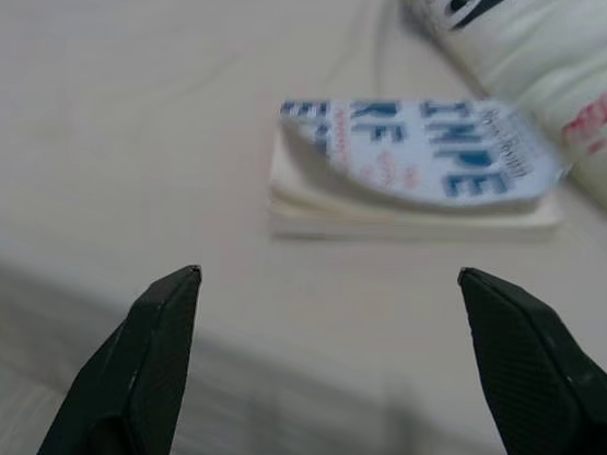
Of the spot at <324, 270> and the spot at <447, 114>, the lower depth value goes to the spot at <324, 270>.
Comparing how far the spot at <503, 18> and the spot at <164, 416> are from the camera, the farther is the spot at <503, 18>.
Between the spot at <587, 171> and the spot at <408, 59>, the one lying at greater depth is the spot at <408, 59>.
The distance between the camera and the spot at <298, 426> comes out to two hundred ninety-nine millimetres.
